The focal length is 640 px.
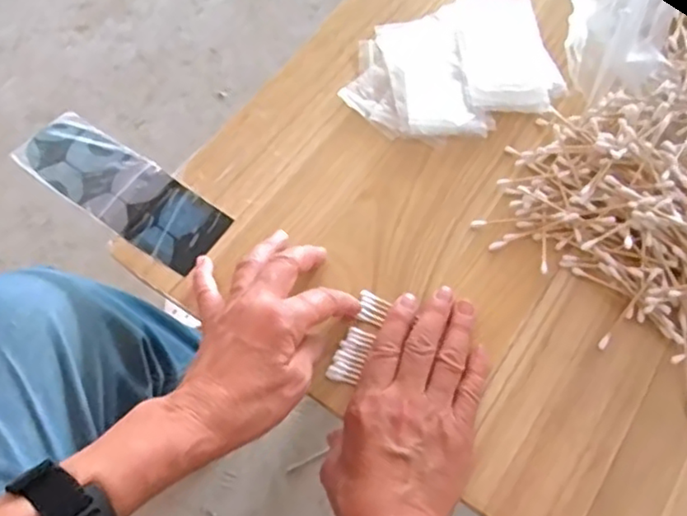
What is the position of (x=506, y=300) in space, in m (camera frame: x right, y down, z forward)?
(0.121, 0.031, 0.475)

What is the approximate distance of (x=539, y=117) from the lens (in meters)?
0.546

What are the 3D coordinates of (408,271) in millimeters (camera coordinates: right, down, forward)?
(49, 10, 487)

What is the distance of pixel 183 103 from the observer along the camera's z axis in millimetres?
1197

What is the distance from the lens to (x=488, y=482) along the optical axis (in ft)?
1.374

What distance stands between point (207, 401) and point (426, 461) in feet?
0.457

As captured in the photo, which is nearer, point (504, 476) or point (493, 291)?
point (504, 476)

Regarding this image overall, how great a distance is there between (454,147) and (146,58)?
0.906 metres

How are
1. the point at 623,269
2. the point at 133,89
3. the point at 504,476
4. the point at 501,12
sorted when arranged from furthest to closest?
the point at 133,89, the point at 501,12, the point at 623,269, the point at 504,476

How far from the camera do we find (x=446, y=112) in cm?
54.0

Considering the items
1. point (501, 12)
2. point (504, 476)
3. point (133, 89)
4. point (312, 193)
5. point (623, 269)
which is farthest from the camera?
point (133, 89)

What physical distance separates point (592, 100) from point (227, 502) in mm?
707

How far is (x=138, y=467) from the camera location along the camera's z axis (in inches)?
13.05

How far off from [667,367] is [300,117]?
34.5 centimetres

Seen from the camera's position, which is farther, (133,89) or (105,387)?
(133,89)

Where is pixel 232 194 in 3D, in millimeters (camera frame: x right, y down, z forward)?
(-89, -50, 516)

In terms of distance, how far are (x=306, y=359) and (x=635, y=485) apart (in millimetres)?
230

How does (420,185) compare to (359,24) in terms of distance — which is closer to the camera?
(420,185)

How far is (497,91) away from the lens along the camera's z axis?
54.8 centimetres

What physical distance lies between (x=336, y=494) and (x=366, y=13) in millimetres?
426

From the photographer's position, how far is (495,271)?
485 mm

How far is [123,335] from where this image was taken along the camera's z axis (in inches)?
20.57

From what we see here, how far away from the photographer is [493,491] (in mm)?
417
